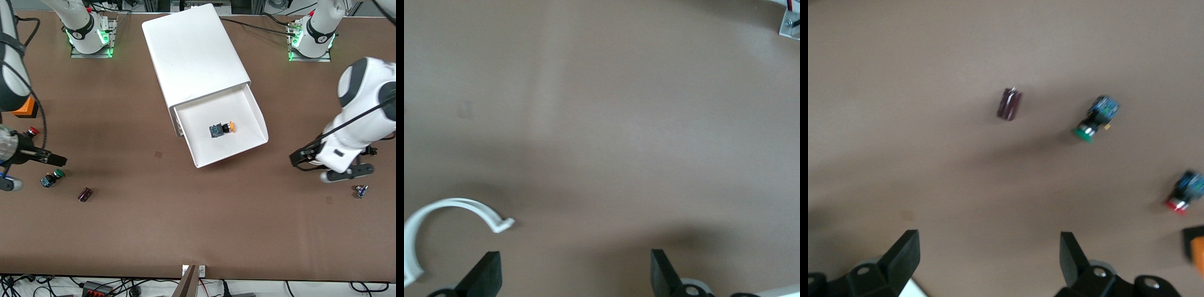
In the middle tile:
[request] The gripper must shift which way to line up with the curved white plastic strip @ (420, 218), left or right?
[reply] left
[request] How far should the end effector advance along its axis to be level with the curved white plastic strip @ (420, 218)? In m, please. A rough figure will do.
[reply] 0.23
